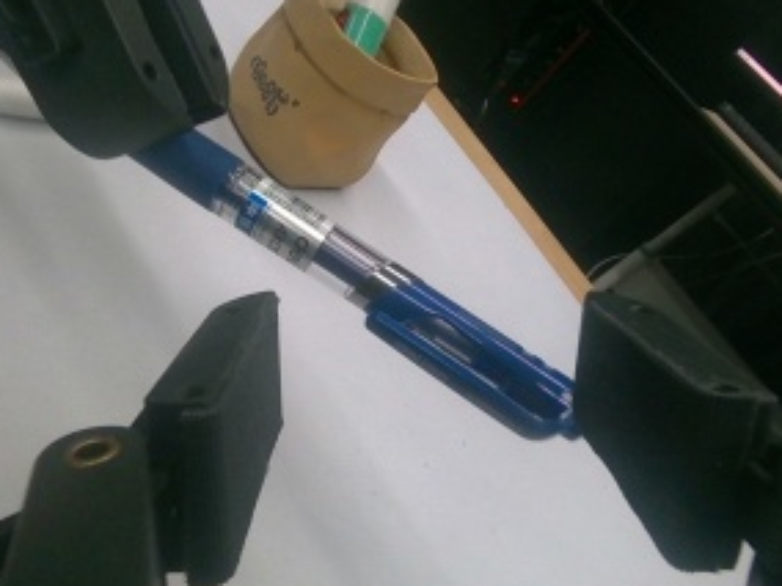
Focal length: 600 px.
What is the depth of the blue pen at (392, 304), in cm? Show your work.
True size ≈ 9.4 cm
Opposite edges: (156, 146), (574, 426)
Size in pixels = √((574 − 156)² + (426 − 146)²) = 503 px
Distance from the camera = focal length × true size ÷ size in pixels = 600 × 9.4 ÷ 503 = 11.2 cm
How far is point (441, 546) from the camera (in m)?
0.215
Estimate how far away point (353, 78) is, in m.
0.251
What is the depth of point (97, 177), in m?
0.223
